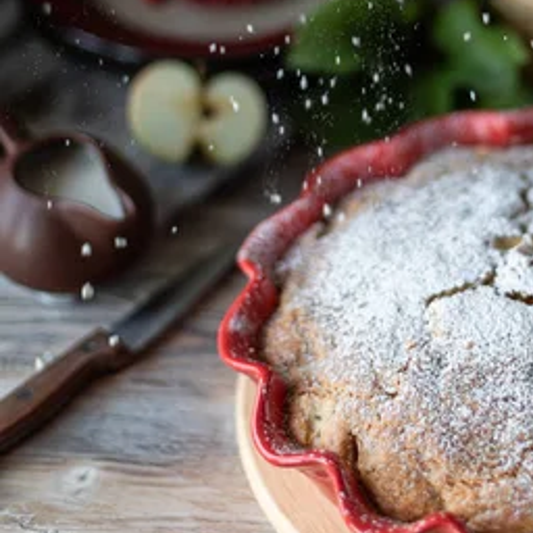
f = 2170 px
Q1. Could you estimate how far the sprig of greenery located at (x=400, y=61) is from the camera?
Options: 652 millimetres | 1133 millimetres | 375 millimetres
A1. 1133 millimetres

